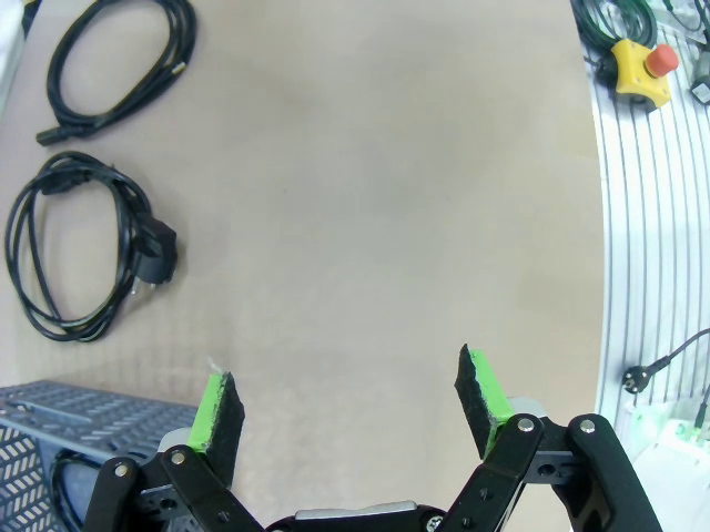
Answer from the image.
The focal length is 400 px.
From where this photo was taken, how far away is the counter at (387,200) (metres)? 0.287 m
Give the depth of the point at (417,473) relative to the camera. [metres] 0.280 m
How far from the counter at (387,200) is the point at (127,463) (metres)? 0.241 m
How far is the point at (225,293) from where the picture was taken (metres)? 0.286 m
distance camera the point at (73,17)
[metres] 0.297 m
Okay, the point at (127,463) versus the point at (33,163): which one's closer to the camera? the point at (127,463)
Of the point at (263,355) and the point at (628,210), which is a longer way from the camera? the point at (628,210)
